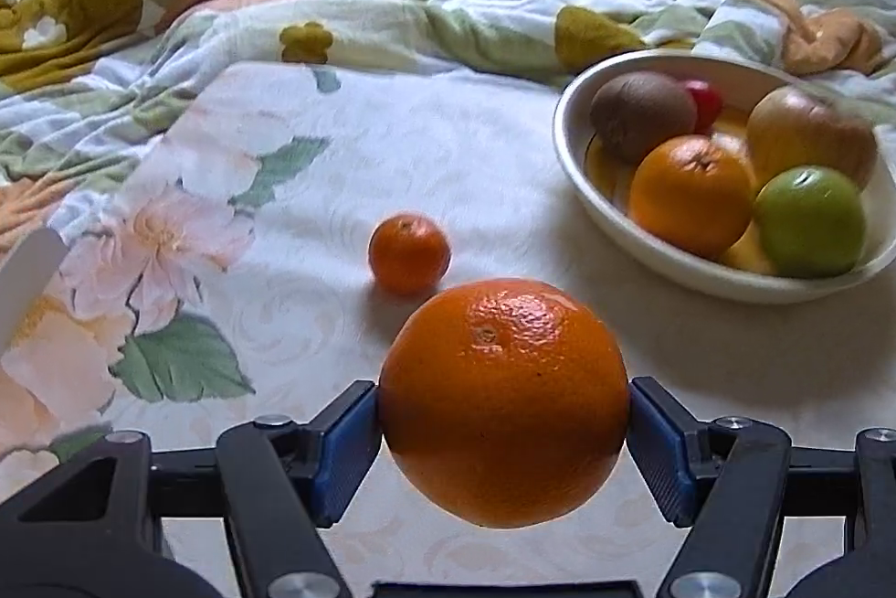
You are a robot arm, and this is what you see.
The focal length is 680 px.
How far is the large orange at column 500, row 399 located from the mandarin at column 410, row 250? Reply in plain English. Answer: Between the large orange at column 500, row 399 and the mandarin at column 410, row 250, the distance is 0.173 m.
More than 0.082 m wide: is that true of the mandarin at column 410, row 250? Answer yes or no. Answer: No
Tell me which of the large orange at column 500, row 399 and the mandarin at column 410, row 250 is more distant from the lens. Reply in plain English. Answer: Of the large orange at column 500, row 399 and the mandarin at column 410, row 250, the one farther from the camera is the mandarin.
